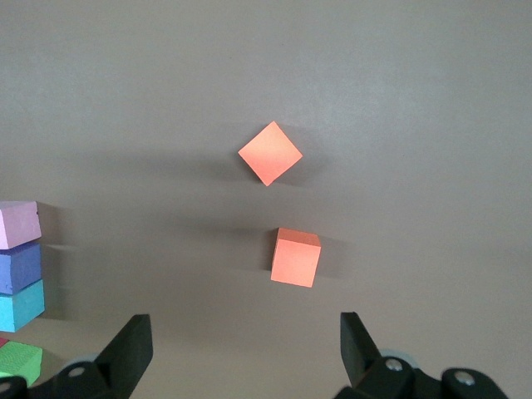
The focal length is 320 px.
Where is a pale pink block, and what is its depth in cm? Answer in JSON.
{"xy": [19, 218], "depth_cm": 47.7}
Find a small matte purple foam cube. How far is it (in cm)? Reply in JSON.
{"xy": [21, 261], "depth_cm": 48.9}
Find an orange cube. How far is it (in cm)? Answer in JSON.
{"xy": [298, 248], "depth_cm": 43.8}
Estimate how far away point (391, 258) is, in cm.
49.5
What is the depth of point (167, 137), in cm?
47.7
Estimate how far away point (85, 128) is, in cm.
48.1
